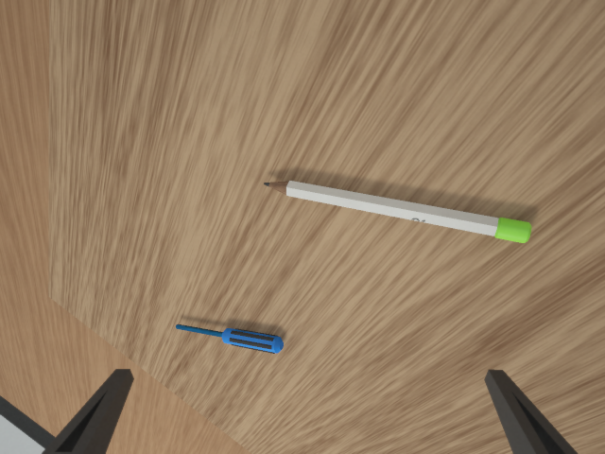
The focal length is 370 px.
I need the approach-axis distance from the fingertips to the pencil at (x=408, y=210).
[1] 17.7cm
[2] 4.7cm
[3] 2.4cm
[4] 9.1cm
[4] 9.1cm
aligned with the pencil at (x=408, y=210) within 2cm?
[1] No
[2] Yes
[1] No
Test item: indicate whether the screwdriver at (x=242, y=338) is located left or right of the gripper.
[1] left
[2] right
[1] left
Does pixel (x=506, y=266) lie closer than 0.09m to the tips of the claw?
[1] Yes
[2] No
[2] No
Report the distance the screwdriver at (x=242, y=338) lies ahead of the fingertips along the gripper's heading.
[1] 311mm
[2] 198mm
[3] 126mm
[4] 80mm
[3] 126mm
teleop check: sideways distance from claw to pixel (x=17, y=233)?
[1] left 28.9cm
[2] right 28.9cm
[1] left 28.9cm
